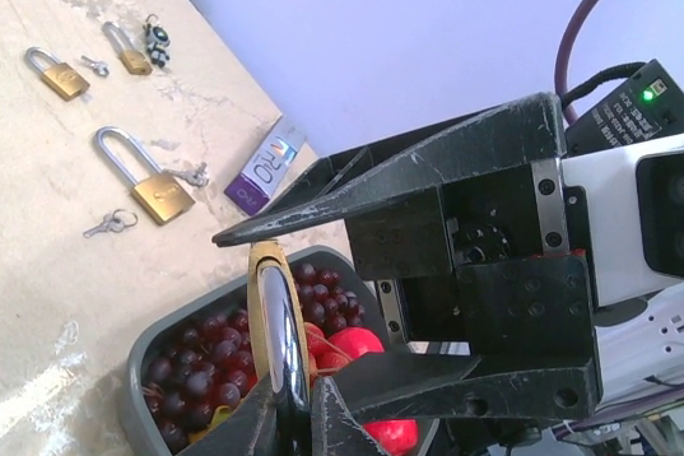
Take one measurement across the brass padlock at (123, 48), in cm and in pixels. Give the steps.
Real span ≈ 7.9 cm
Edge pixels: (103, 24), (145, 74)
Span in pixels = √((145 − 103)² + (74 − 24)²) = 65 px
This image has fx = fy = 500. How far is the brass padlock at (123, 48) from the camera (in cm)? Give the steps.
Distance from the camera = focal length × real span ÷ span in pixels = 500 × 7.9 ÷ 65 = 60.8 cm
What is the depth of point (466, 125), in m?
0.167
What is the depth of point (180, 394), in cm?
37.1
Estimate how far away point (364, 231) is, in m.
0.225
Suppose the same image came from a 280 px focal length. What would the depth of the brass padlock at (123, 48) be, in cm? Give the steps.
Distance from the camera = focal length × real span ÷ span in pixels = 280 × 7.9 ÷ 65 = 34.0 cm
